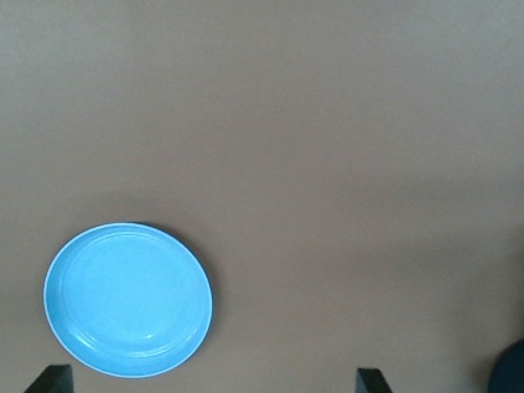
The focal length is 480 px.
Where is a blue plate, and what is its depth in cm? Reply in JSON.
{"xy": [128, 293], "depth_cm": 58.2}
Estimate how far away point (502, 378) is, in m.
0.593
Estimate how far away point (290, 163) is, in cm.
55.2
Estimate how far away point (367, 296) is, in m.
0.593
